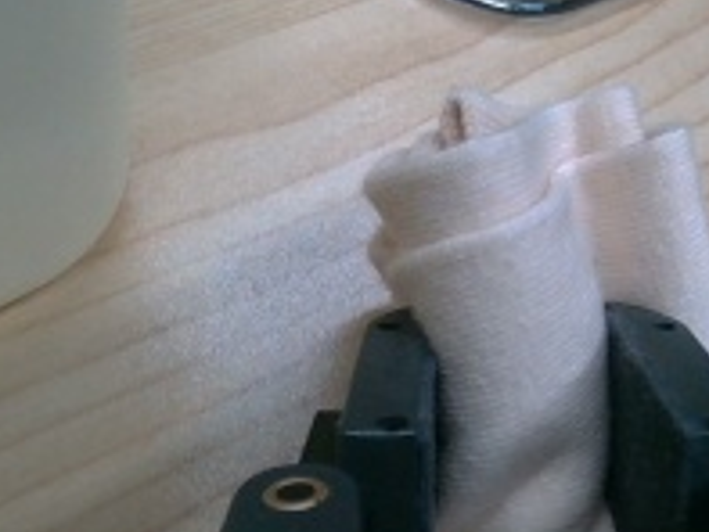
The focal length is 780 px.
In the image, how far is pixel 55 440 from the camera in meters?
0.11

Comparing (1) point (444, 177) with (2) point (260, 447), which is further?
(2) point (260, 447)

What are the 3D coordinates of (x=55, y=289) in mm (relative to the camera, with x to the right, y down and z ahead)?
(-43, 4, 119)

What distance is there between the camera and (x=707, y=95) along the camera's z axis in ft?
0.55

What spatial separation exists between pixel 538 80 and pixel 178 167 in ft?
0.24

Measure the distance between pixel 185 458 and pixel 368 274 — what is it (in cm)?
4.1

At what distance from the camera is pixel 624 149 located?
0.10 meters

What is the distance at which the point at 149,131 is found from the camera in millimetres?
137

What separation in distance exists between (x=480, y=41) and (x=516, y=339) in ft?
0.31

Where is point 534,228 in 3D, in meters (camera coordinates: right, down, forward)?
(0.020, -0.004, 0.087)

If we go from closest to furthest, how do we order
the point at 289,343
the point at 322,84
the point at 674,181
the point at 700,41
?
the point at 674,181 → the point at 289,343 → the point at 322,84 → the point at 700,41

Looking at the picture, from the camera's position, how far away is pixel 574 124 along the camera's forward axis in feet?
0.32

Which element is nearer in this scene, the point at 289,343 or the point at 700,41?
the point at 289,343

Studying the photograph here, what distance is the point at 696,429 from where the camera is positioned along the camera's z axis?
0.07 m

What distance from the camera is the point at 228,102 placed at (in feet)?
0.47

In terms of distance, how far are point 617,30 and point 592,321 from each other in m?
0.11

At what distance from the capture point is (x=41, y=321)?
0.12m

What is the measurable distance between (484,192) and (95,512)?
0.07m

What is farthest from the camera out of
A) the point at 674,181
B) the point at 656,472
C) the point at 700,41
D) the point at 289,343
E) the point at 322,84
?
the point at 700,41

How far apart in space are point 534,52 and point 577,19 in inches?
0.66

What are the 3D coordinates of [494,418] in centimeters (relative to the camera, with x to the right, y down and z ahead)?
(1.6, 1.7, 8.7)

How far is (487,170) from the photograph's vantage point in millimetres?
86
